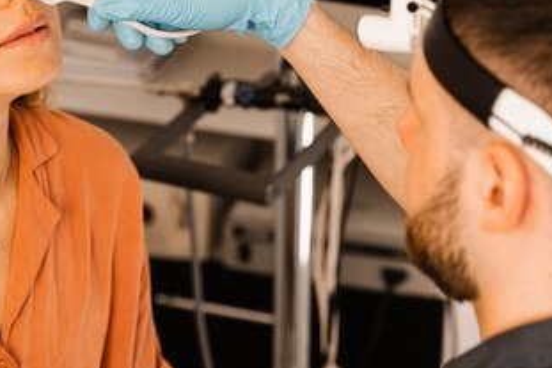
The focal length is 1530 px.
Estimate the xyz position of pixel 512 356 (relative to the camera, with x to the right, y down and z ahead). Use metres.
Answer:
(0.20, 0.14, 1.29)

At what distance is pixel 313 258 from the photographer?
272cm

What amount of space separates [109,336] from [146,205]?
3.09ft

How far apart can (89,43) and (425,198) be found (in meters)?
1.45

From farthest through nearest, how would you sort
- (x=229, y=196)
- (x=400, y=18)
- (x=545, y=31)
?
(x=229, y=196) > (x=400, y=18) > (x=545, y=31)

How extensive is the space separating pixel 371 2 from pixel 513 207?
1.14 m

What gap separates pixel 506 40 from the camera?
1.23 metres

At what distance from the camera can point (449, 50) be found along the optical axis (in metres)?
1.28

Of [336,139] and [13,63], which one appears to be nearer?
[13,63]

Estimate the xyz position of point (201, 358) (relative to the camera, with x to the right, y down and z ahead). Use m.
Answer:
(-0.14, 0.34, 2.97)

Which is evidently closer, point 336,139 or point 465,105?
point 465,105

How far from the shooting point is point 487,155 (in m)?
1.27

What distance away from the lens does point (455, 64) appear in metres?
1.28

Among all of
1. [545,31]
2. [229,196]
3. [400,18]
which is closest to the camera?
[545,31]

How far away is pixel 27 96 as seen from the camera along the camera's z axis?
6.35ft

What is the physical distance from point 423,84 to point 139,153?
918 millimetres

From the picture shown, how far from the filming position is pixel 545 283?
4.21ft

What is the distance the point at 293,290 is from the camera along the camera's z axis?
2.53 metres

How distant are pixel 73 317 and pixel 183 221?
3.33 feet

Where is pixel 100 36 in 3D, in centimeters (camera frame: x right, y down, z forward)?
(-31, -26, 270)

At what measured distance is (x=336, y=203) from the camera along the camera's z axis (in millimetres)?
2533

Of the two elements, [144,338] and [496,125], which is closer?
[496,125]

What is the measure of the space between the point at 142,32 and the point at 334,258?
0.87 metres
